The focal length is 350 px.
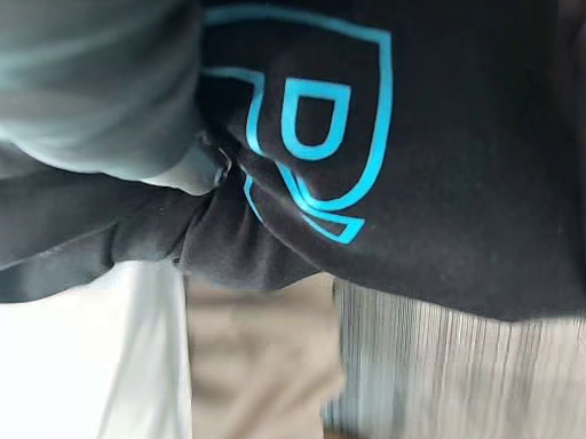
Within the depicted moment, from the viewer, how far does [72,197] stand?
108 millimetres

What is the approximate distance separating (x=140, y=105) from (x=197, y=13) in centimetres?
2.1

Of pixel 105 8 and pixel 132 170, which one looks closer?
pixel 105 8

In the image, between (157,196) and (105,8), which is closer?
(105,8)

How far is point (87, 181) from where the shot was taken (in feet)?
0.354

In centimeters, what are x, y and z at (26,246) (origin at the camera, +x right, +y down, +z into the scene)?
(-9.1, 0.9, 11.0)

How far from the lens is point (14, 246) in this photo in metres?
0.109

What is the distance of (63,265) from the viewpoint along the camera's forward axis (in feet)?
0.440

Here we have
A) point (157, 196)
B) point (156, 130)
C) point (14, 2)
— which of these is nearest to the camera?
point (14, 2)

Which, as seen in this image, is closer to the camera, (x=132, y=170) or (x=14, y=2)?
(x=14, y=2)

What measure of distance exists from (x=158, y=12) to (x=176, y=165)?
3.9 cm

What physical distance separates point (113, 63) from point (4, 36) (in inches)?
0.60

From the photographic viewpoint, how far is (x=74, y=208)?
0.108 m

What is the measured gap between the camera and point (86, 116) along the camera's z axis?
0.198ft

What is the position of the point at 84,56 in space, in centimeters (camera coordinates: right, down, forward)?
(-3.3, -2.6, 5.1)

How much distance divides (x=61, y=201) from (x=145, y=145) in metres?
0.055

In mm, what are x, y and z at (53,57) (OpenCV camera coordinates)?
(-36, -25, 49)

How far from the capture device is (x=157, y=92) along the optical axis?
66 millimetres

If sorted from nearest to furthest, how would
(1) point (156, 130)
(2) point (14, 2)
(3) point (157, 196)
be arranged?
1. (2) point (14, 2)
2. (1) point (156, 130)
3. (3) point (157, 196)

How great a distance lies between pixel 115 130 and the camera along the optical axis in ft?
0.218

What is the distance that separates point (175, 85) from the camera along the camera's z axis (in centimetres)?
6.9

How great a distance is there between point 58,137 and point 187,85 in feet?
0.091
